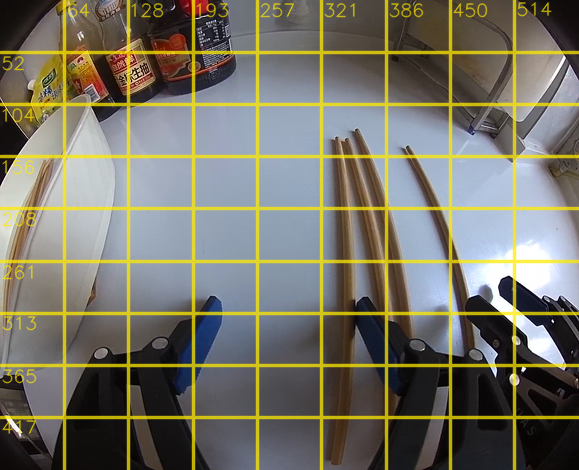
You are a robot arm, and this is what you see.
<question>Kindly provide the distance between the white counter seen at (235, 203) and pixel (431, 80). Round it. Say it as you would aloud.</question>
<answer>Thirty-three centimetres.</answer>
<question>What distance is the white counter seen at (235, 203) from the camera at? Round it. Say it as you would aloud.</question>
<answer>Fourteen centimetres.</answer>
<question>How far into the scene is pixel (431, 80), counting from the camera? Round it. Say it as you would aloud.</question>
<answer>Twenty-one centimetres.</answer>
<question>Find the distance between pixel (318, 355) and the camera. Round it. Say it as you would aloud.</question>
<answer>Eleven centimetres.</answer>
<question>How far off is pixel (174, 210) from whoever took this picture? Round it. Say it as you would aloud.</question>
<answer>Fourteen centimetres.</answer>
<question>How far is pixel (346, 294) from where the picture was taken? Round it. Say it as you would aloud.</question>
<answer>Twelve centimetres.</answer>
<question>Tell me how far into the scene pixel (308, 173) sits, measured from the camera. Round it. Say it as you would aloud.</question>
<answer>Fifteen centimetres.</answer>
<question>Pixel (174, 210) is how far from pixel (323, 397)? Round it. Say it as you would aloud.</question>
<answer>Fifteen centimetres.</answer>
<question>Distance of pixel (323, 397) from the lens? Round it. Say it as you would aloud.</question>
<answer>Ten centimetres.</answer>
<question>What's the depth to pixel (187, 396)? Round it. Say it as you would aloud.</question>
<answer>Ten centimetres.</answer>
